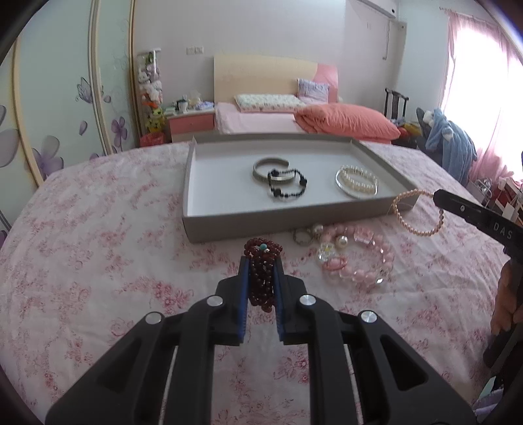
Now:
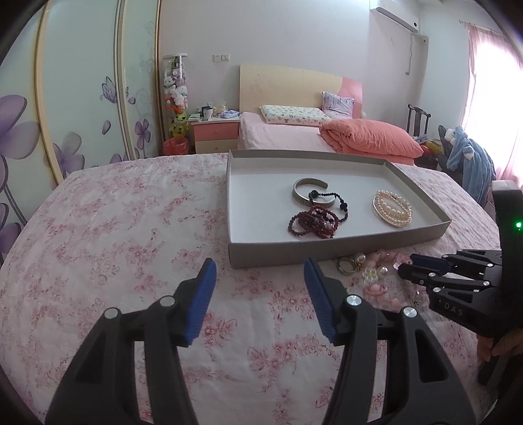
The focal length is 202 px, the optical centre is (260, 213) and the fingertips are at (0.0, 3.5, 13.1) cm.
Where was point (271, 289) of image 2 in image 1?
[226, 260]
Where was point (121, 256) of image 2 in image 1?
[94, 242]
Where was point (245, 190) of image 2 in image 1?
[208, 172]
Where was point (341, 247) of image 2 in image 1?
[297, 218]
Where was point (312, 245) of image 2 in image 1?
[266, 215]
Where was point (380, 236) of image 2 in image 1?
[340, 206]
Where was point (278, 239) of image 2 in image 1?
[230, 211]
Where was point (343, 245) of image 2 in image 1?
[299, 215]
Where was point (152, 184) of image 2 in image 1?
[123, 176]
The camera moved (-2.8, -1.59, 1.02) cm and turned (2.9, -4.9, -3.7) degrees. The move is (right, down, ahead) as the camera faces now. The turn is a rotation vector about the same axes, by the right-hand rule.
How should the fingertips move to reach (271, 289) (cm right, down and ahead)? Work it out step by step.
In image 1: (226, 260)
Lens distortion: small
Without the rotation = (226, 260) rotated by (-2.9, 4.9, 3.7) degrees = (240, 269)
Shift in x = 240 − 271 = -31 px
Pixels from centre = 240 − 260 = -20 px
Depth = (focal length × move right − pixels from centre × move ahead) ÷ shift = (202 × (-2.8) − (-20) × 1.02) ÷ (-31) = (-565.6 − (-20.4)) ÷ (-31) = -545.2 ÷ (-31) = 17.6 cm
Right of the camera ≈ 1.0 cm
Down from the camera ≈ 7.0 cm
From the fingertips = (right, down, depth) − fingertips = (1.0, 7.0, 17.6) − (0.0, 3.5, 13.1) = (1.0, 3.5, 4.5) cm
Is that point where the fingertips would close? no
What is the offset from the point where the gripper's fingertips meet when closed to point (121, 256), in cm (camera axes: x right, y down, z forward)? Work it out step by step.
In image 1: (94, 242)
Lens distortion: too large to triangulate
Depth by eye ≈ 17.7 cm
Right of the camera ≈ -15.2 cm
Down from the camera ≈ 4.7 cm
From the fingertips = (right, down, depth) − fingertips = (-15.2, 4.7, 17.7) − (0.0, 3.5, 13.1) = (-15.2, 1.2, 4.6) cm
Is that point where the fingertips would close? no
